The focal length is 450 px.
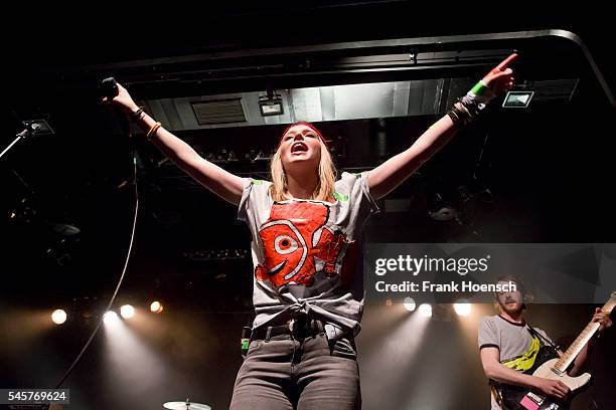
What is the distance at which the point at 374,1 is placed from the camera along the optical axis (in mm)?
3246

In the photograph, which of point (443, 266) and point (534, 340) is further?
point (443, 266)

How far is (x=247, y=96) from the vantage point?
4156 millimetres

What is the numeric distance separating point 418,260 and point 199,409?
10.9 ft

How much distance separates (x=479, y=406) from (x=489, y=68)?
4.77 m

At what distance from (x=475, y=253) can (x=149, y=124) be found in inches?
207

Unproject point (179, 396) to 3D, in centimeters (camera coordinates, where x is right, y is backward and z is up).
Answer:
(-193, -679, -289)

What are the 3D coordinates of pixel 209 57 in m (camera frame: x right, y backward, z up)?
(-0.79, -3.62, 1.19)

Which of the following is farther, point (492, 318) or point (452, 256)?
point (452, 256)

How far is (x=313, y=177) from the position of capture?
188 cm

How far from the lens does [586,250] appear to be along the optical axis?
5.92 metres

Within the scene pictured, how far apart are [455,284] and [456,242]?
1.91ft

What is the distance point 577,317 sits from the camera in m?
6.33

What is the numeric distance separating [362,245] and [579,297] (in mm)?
5722

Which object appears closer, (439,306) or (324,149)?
(324,149)

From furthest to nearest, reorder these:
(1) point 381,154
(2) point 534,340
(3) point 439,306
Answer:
1. (3) point 439,306
2. (1) point 381,154
3. (2) point 534,340

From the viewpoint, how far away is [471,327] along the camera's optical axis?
652cm

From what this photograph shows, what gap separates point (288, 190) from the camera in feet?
6.17

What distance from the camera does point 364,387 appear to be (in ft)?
21.5

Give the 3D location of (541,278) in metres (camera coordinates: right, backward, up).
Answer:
(3.17, -6.13, -1.01)

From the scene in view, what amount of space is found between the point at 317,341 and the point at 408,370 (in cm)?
566

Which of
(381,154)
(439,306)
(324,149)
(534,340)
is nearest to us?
(324,149)

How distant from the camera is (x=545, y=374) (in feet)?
11.1
